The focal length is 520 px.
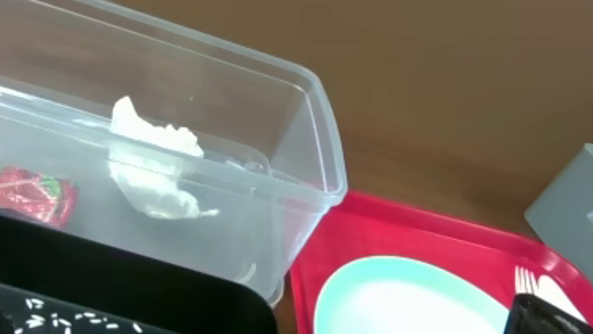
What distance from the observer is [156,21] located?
398mm

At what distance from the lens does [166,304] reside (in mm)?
286

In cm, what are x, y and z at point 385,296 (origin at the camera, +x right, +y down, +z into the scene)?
(6.3, 9.3, 38.4)

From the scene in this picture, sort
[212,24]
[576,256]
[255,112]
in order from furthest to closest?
[212,24], [576,256], [255,112]

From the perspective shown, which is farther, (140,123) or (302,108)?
(302,108)

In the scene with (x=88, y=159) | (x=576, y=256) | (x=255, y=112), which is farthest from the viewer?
(x=576, y=256)

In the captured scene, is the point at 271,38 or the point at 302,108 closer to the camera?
the point at 302,108

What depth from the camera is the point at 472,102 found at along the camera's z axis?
26.00 inches

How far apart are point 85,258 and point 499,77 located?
0.54m

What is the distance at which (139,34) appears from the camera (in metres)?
0.40

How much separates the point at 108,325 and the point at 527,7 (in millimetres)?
556

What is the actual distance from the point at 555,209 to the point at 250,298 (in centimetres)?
41.7

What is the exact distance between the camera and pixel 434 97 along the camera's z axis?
0.65 meters

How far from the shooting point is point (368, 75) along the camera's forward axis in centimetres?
62.7

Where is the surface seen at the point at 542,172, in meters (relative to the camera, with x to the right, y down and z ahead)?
(0.334, 0.007, 0.727)

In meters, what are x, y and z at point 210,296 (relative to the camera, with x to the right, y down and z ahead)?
(-0.048, 0.071, 0.285)

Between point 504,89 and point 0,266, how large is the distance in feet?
1.93

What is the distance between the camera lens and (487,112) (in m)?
0.67

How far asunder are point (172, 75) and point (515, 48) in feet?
1.39

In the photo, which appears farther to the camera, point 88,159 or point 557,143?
point 557,143

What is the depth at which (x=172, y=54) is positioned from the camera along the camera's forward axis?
40.6 cm

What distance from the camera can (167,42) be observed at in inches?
15.76

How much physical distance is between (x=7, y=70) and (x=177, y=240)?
235 millimetres
